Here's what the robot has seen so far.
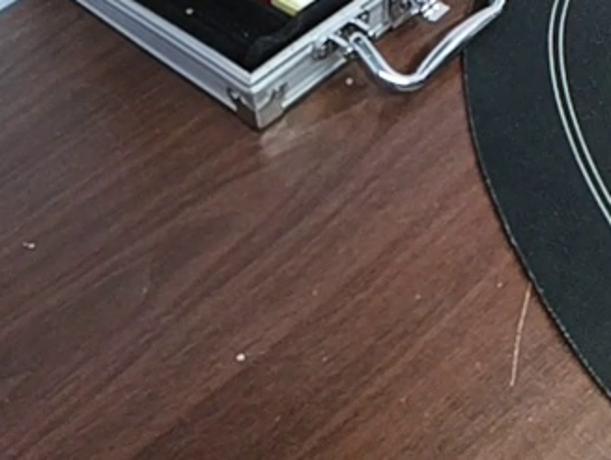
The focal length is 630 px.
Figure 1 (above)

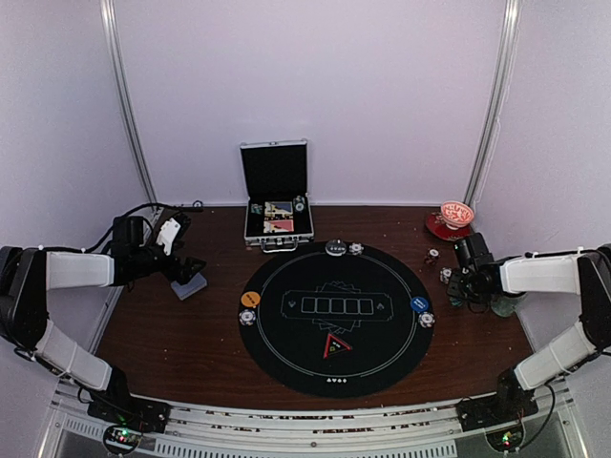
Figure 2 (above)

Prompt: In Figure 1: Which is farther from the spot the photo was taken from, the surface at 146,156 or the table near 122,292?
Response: The surface at 146,156, by depth.

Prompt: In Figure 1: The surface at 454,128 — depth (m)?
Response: Approximately 0.277 meters.

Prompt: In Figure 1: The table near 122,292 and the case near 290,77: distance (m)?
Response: Roughly 0.119 meters.

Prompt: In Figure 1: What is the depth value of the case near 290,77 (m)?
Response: 0.275 meters.

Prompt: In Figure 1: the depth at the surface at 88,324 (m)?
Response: Around 0.238 meters.

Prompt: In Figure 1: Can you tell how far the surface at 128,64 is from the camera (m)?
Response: The depth is 0.318 meters.

